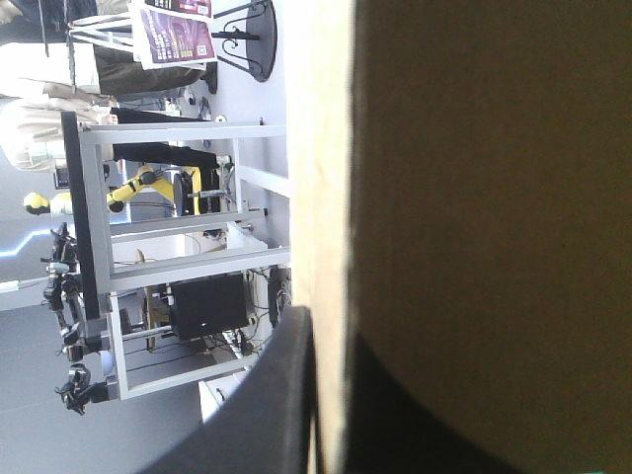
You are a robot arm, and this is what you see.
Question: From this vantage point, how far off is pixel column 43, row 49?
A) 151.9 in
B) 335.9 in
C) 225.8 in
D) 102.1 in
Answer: D

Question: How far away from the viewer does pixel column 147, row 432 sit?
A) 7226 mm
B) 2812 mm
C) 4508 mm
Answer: B

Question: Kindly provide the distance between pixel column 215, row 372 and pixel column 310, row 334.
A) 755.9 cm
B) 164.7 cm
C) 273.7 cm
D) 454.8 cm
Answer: C

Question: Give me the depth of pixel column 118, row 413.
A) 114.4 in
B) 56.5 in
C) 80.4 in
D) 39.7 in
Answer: A

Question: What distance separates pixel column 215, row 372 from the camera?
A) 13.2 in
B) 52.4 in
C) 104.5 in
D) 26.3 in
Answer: C

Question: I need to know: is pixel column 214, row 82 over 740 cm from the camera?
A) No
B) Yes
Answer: A

